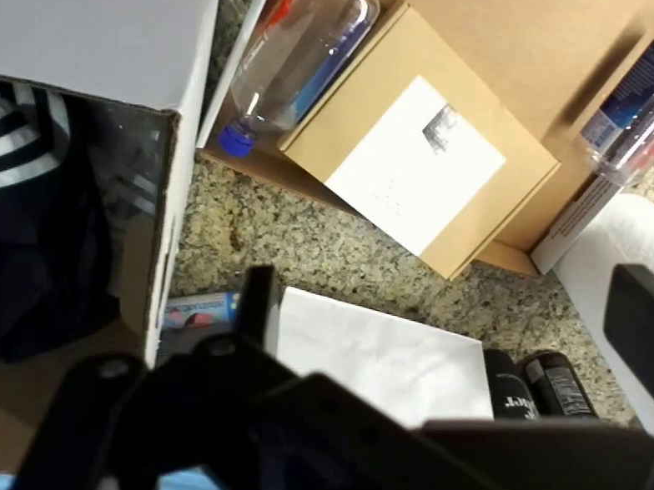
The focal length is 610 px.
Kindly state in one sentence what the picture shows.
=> The picture shows boxes, plastic bottles and other packaged items gathered on a speckled stone surface, with dark gripper parts in the foreground.
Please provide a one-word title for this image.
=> Clutter
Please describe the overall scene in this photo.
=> The photo looks down on a speckled stone surface cluttered with cardboard boxes, clear plastic bottles and dark cylindrical containers. A closed brown box with a white label rests in a larger open box, while a white box at the left holds dark fabric with white stripes. Dark, blurred parts of what appears to be a gripper cover much of the lower edge.
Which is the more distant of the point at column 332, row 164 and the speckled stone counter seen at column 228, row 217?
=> speckled stone counter seen at column 228, row 217
